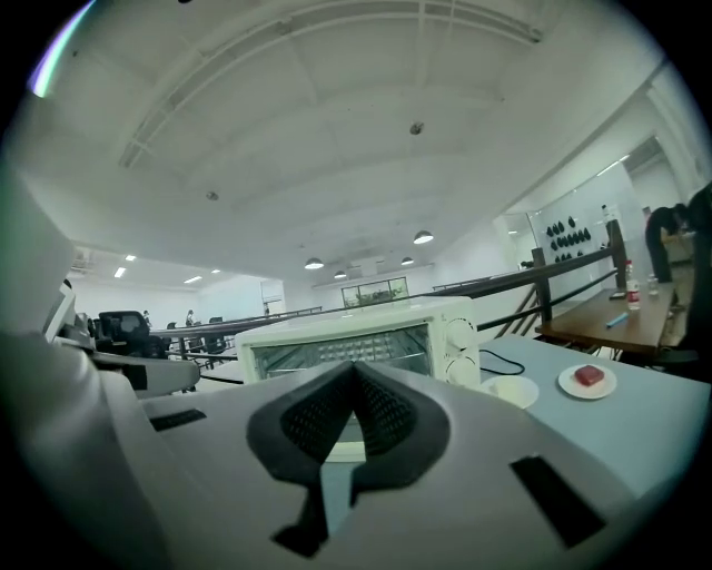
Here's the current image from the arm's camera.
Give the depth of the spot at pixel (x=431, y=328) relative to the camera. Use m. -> 0.24m.
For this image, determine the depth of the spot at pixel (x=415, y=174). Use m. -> 2.93m.
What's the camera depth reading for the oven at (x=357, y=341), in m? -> 0.26m.
